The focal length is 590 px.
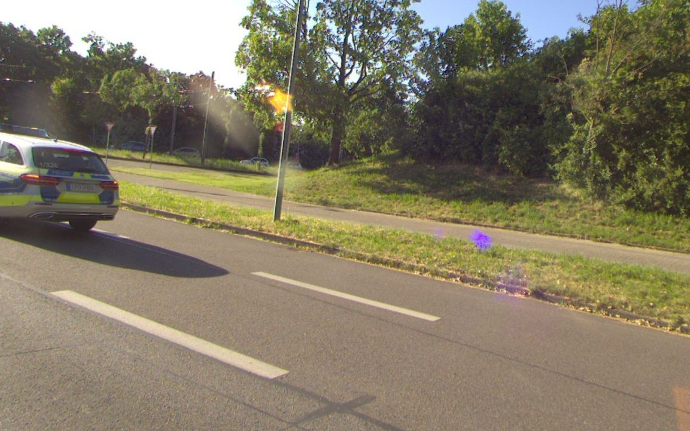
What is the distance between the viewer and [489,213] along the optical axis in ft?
59.6

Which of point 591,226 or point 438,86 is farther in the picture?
point 438,86

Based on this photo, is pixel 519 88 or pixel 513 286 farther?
pixel 519 88

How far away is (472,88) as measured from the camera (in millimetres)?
24541

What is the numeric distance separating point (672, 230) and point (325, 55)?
1491cm

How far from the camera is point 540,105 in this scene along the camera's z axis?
21628 mm

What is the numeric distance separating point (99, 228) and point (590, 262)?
881cm

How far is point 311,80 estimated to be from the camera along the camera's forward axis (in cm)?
2377

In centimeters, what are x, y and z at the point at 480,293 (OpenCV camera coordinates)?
(212, 117, 926)

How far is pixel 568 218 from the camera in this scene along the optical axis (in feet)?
56.7

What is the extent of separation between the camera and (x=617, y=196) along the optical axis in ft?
57.5

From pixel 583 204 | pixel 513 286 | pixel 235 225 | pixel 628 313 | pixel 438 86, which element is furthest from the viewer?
pixel 438 86

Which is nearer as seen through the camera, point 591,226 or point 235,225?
point 235,225

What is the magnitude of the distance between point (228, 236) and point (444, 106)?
1460 cm

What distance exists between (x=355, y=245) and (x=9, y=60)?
70.2m

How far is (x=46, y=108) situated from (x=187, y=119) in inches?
690

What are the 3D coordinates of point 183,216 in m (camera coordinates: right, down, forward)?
(-3.84, 0.01, 14.19)

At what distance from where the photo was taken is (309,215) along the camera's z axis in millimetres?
16912

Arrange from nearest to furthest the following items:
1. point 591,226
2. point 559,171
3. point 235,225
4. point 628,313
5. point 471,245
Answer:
1. point 628,313
2. point 471,245
3. point 235,225
4. point 591,226
5. point 559,171

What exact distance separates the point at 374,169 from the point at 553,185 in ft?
26.6

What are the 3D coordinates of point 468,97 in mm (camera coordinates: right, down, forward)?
(5084, -4703, 24017)

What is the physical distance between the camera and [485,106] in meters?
23.3

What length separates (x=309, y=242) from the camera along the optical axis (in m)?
12.1
